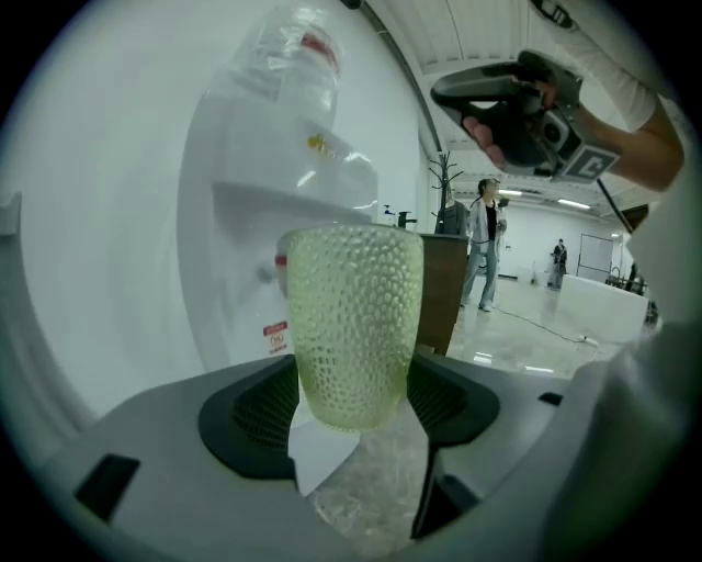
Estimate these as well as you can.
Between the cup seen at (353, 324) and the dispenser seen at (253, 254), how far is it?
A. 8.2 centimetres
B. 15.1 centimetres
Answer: B. 15.1 centimetres
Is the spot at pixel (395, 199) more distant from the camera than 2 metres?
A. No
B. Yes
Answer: A. No
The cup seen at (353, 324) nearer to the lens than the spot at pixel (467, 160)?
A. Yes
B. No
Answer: A. Yes
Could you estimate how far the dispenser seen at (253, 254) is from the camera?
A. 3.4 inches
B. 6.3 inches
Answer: B. 6.3 inches
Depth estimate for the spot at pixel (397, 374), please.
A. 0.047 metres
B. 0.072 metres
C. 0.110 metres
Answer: B. 0.072 metres
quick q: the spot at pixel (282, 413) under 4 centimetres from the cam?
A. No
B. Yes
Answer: A. No
